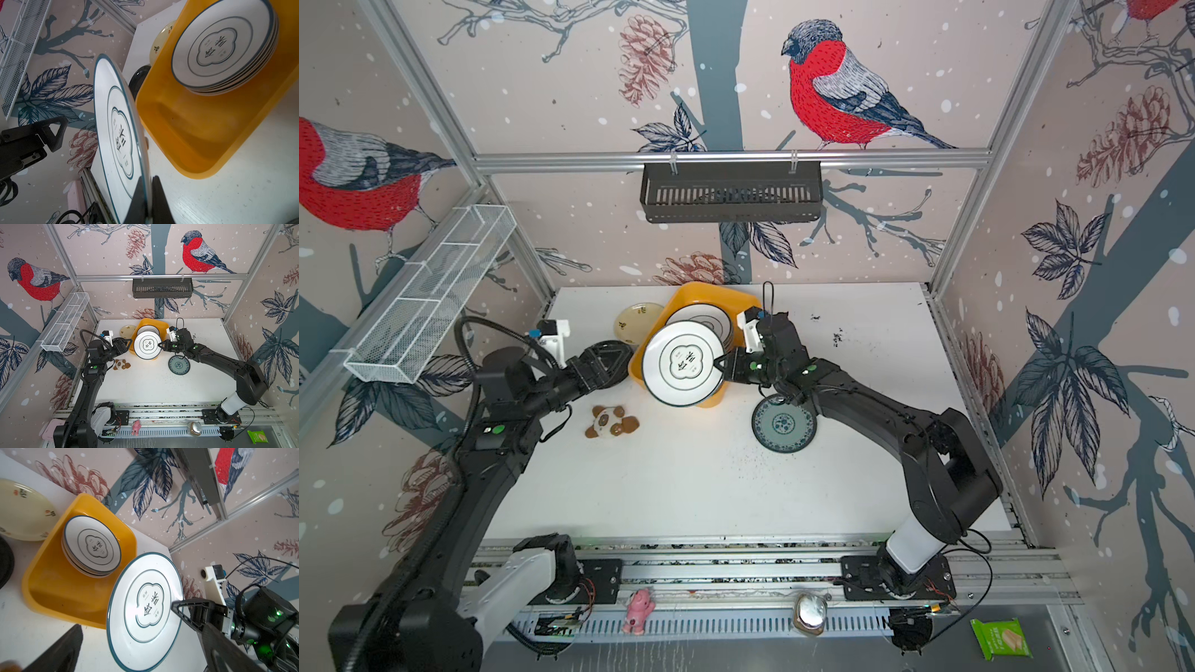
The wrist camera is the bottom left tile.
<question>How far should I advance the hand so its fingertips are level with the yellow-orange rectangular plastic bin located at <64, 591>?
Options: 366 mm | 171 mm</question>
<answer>171 mm</answer>
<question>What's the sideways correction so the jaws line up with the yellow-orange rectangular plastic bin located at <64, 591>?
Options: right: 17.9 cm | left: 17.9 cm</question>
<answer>left: 17.9 cm</answer>
